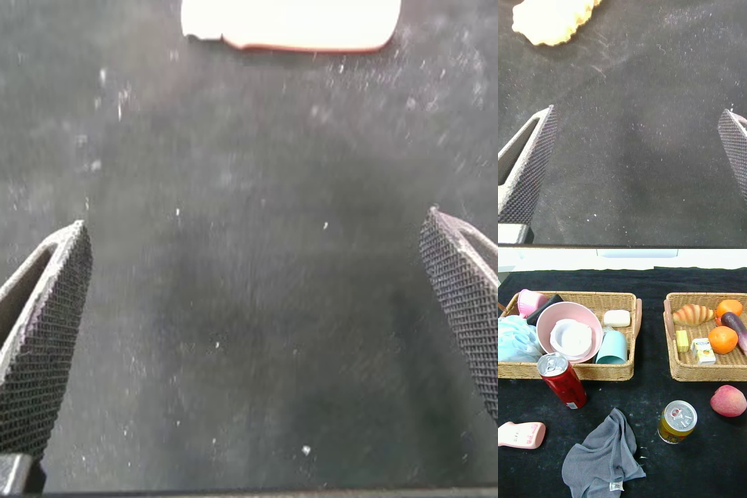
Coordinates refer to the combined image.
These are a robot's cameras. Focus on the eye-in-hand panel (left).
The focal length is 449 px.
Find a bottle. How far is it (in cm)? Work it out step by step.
Pixel: (290, 23)
Opposite edges: (182, 26), (394, 26)
Apparent size = 394 - 182 = 212 px
Physical size ≈ 11.7 cm
Distance = focal length * physical size / apparent size = 449 * 11.7 / 212 = 24.8 cm
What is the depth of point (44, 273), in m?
0.099
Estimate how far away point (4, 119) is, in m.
0.241
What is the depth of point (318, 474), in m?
0.176
